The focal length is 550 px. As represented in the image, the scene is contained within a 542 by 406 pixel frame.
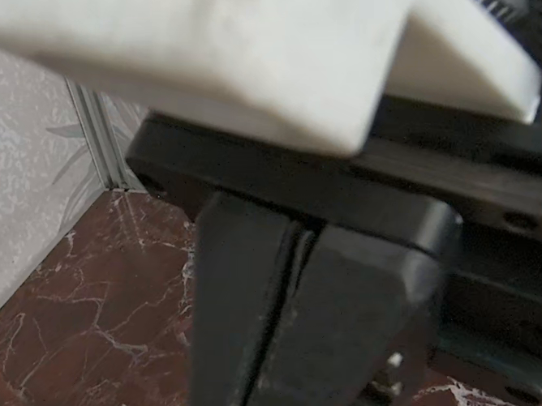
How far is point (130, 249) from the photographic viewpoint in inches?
27.32

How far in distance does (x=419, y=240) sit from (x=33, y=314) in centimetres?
61.3

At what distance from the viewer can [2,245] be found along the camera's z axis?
688 millimetres

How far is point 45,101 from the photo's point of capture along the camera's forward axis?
0.773 m

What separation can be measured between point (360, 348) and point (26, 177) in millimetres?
733

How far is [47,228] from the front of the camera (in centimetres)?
77.2

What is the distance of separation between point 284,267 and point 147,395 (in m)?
0.439

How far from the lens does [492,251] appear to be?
115mm

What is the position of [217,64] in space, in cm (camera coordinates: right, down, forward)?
(-0.4, -0.8, 3.8)

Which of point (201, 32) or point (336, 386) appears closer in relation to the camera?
point (201, 32)

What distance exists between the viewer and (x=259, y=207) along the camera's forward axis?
108 millimetres

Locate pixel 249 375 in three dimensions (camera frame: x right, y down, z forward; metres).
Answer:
(-0.005, 0.032, 0.104)

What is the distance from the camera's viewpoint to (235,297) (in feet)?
0.348

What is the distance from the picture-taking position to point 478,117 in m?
0.106

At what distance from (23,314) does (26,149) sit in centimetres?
23.3

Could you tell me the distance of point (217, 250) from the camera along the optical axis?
109 millimetres

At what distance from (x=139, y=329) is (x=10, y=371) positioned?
5.87 inches

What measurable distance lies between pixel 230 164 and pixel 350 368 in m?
0.044

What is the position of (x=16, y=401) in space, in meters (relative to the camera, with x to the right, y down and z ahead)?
(-0.261, 0.189, 0.504)
